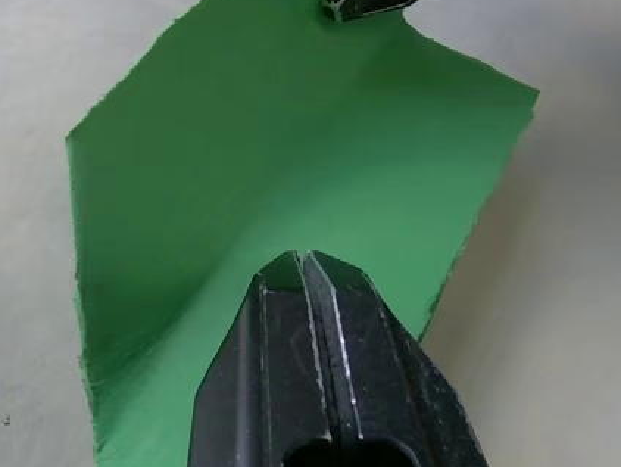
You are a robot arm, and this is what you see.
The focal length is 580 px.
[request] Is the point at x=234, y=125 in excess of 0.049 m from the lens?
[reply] yes
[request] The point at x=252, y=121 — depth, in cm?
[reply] 11.7 cm.
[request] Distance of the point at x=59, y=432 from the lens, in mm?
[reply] Roughly 96 mm.
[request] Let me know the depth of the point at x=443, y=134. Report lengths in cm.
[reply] About 13.2 cm from the camera.
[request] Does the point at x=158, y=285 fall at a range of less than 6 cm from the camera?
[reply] no
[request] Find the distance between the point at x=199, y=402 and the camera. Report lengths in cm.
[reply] Roughly 6.6 cm from the viewpoint.
